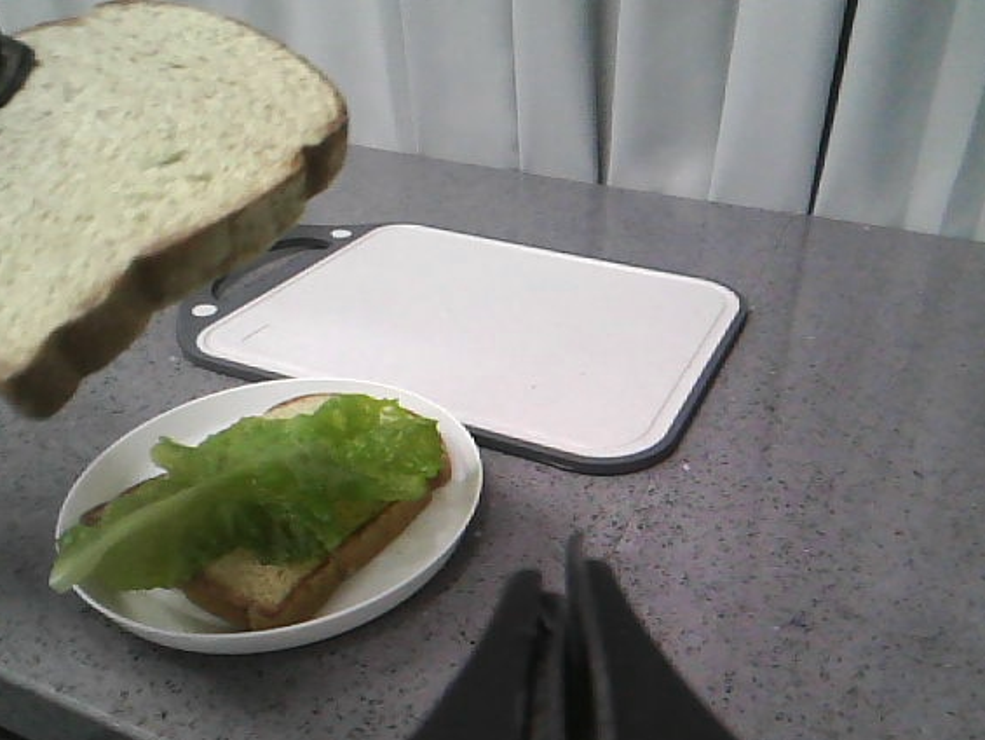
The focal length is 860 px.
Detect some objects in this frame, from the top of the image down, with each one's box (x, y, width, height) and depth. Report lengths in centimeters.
- white cutting board: [194, 225, 549, 246]; 52.8 cm
- white plate: [56, 379, 427, 275]; 34.3 cm
- green lettuce leaf: [49, 394, 394, 198]; 36.7 cm

